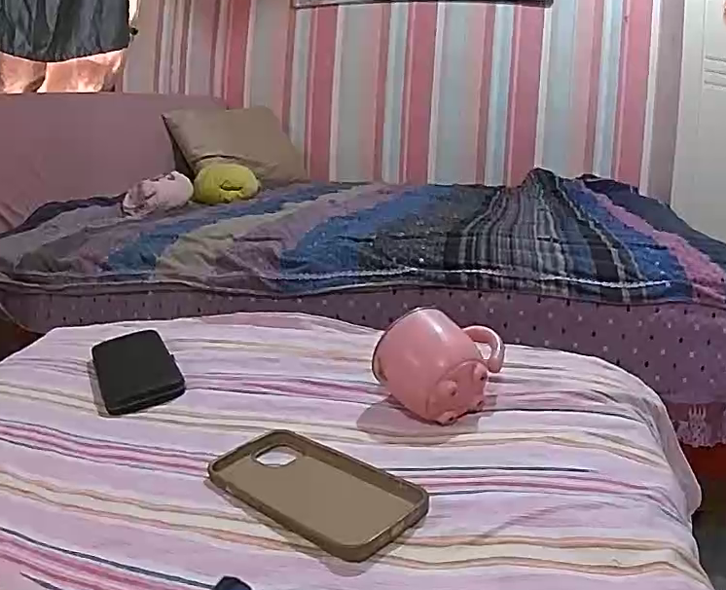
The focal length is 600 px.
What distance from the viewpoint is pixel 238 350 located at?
0.604 metres

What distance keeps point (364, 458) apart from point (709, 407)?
0.778 metres

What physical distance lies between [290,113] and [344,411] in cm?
291.6

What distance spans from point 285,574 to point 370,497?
0.278 feet

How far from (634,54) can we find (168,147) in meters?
2.243

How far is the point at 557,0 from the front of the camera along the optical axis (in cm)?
262.6

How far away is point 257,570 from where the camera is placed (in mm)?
299

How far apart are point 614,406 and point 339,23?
297.3 cm

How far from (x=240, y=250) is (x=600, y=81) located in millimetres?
2191

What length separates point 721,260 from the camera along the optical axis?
1.043 m

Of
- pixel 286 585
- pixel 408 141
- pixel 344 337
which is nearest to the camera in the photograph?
pixel 286 585

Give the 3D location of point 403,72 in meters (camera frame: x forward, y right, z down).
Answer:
(2.946, 0.159, -1.146)

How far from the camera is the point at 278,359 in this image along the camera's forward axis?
58.0 cm

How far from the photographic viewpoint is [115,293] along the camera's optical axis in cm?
126.9

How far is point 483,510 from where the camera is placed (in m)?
0.336

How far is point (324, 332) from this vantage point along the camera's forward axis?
630mm

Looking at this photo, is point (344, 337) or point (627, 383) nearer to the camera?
point (627, 383)

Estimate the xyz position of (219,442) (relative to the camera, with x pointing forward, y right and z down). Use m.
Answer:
(0.449, -0.114, 0.109)

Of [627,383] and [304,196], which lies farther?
[304,196]

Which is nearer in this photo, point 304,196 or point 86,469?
point 86,469

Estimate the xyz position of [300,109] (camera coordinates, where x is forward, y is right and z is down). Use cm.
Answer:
(314.8, -36.9, -100.3)

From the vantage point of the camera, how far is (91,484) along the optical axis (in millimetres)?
393

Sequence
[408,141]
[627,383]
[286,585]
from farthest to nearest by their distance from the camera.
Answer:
[408,141]
[627,383]
[286,585]
